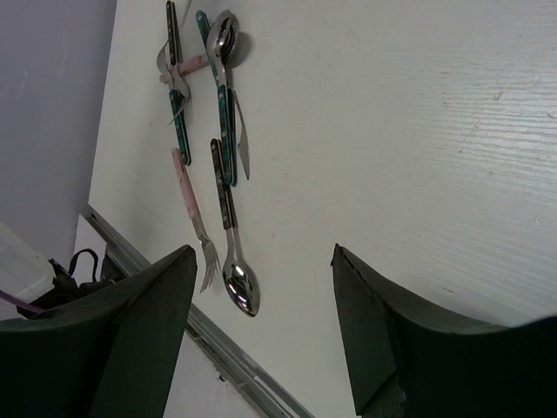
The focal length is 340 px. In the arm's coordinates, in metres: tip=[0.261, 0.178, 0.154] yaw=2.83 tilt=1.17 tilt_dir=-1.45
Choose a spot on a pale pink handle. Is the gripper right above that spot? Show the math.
Pale pink handle: at (186, 189)
Going straight down, the gripper lands at: (405, 252)
Offset right in the image ≈ -0.291 m
Offset up in the image ≈ 0.081 m
Image right, in the arm's axes = (cos(yaw), sin(yaw)) = (cos(2.83), sin(2.83)) = (-0.952, 0.307)
Image up, in the arm's axes = (-sin(yaw), cos(yaw)) = (-0.307, -0.952)
Move = offset right * image right + offset up * image up = -0.291 * (-0.952, 0.307) + 0.081 * (-0.307, -0.952) = (0.252, -0.166) m
Goal = tip + move = (0.261, 0.178) + (0.252, -0.166) = (0.513, 0.012) m
Length of the move = sqrt(0.252^2 + (-0.166)^2) = 0.302 m
Lined up (within 0.02 m)? 0.302 >= 0.02, so no
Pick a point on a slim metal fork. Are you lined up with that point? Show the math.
Slim metal fork: at (210, 252)
Going straight down, the gripper lands at: (405, 252)
Offset right in the image ≈ -0.244 m
Offset up in the image ≈ -0.002 m
Image right, in the arm's axes = (cos(yaw), sin(yaw)) = (cos(2.83), sin(2.83)) = (-0.952, 0.307)
Image up, in the arm's axes = (-sin(yaw), cos(yaw)) = (-0.307, -0.952)
Move = offset right * image right + offset up * image up = -0.244 * (-0.952, 0.307) + (-0.002) * (-0.307, -0.952) = (0.233, -0.073) m
Goal = tip + move = (0.261, 0.178) + (0.233, -0.073) = (0.494, 0.105) m
Length of the move = sqrt(0.233^2 + (-0.073)^2) = 0.244 m
Lined up (within 0.02 m)? 0.244 >= 0.02, so no
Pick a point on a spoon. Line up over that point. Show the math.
Spoon: at (242, 289)
Going straight down, the gripper lands at: (405, 252)
Offset right in the image ≈ -0.178 m
Offset up in the image ≈ -0.041 m
Image right, in the arm's axes = (cos(yaw), sin(yaw)) = (cos(2.83), sin(2.83)) = (-0.952, 0.307)
Image up, in the arm's axes = (-sin(yaw), cos(yaw)) = (-0.307, -0.952)
Move = offset right * image right + offset up * image up = -0.178 * (-0.952, 0.307) + (-0.041) * (-0.307, -0.952) = (0.182, -0.016) m
Goal = tip + move = (0.261, 0.178) + (0.182, -0.016) = (0.443, 0.162) m
Length of the move = sqrt(0.182^2 + (-0.016)^2) = 0.183 m
Lined up already (within 0.02 m)? 0.183 >= 0.02, so no
